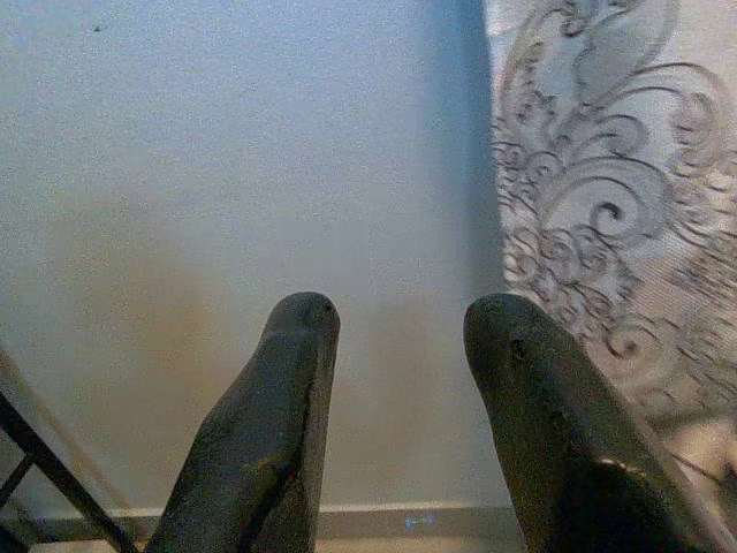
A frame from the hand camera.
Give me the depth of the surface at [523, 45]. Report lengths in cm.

27.3 centimeters

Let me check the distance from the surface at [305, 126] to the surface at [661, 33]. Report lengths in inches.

11.2 inches

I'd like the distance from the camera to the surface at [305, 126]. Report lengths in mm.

432 millimeters

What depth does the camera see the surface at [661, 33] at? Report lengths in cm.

24.0 centimeters

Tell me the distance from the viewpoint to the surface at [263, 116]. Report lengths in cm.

43.3 centimeters

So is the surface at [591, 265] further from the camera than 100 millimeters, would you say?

Yes

